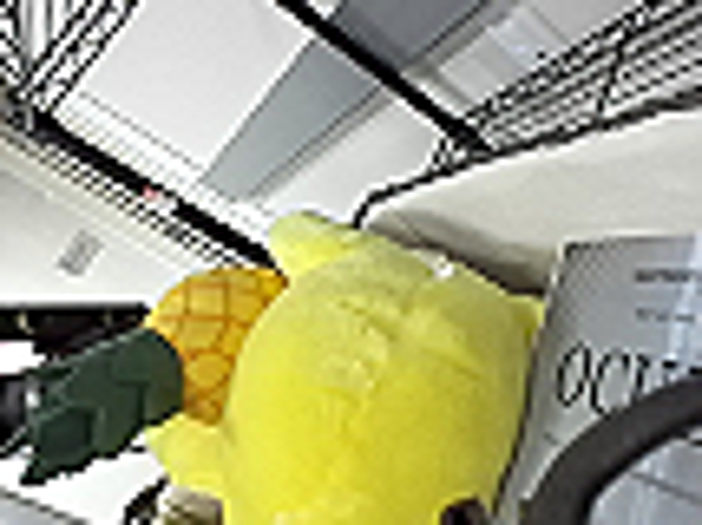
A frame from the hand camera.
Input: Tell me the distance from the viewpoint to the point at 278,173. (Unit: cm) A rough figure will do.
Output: 135 centimeters
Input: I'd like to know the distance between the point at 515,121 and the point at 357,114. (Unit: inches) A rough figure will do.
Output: 11 inches
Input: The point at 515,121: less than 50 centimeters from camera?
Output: Nope
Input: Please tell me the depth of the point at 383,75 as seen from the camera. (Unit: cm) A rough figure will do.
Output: 83 centimeters
